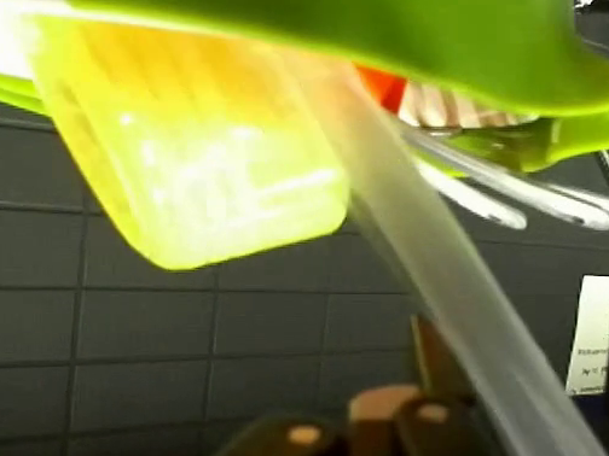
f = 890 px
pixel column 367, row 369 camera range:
70.9 cm
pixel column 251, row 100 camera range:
19.0 cm
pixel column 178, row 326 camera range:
60.9 cm
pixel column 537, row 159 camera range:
22.6 cm
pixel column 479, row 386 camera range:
13.3 cm
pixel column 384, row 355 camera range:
71.9 cm
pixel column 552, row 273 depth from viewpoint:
81.1 cm
